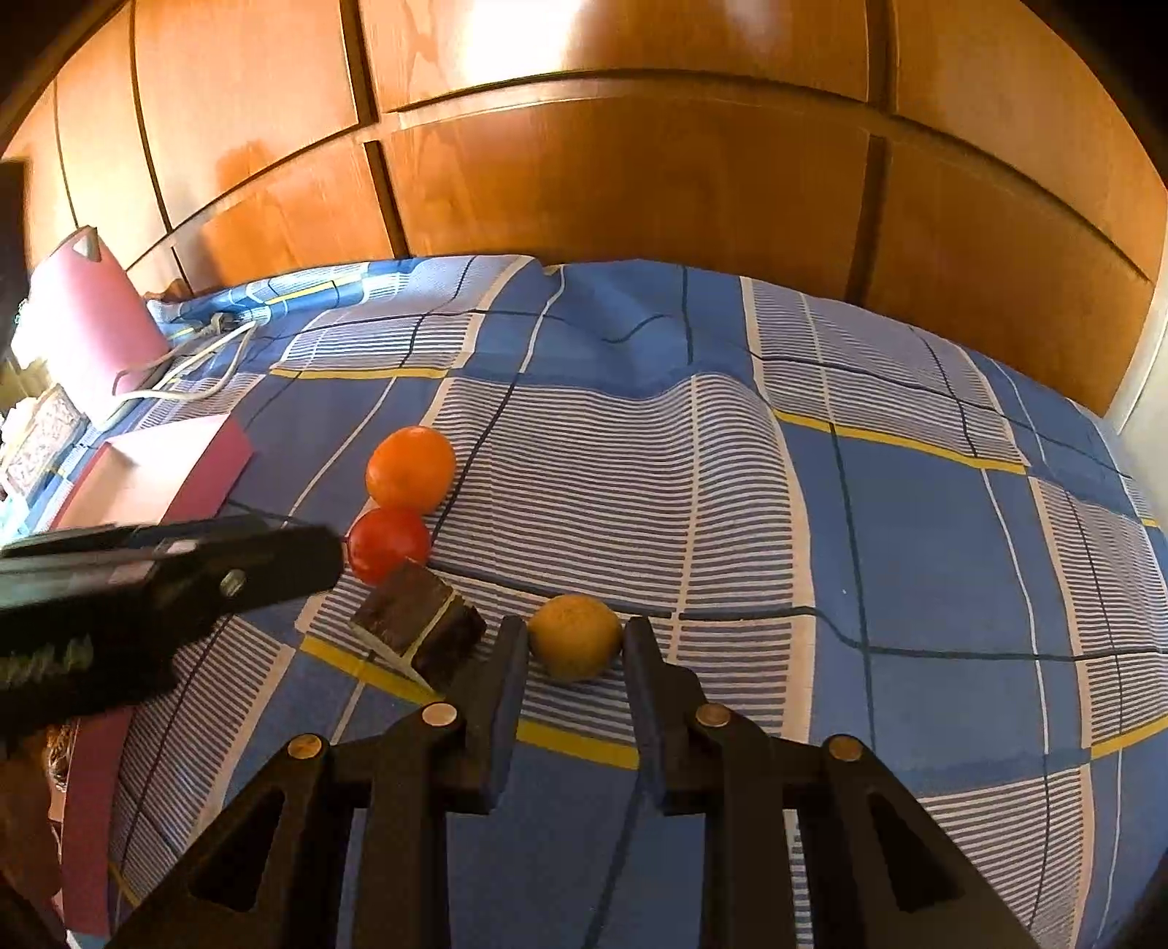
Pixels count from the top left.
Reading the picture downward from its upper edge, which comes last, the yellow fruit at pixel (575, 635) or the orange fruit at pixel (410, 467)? the yellow fruit
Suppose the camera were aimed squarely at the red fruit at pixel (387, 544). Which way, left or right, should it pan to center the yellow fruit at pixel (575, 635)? right
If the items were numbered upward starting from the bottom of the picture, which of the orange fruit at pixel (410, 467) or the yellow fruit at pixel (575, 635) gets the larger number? the orange fruit
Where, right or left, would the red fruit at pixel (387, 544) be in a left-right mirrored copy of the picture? right
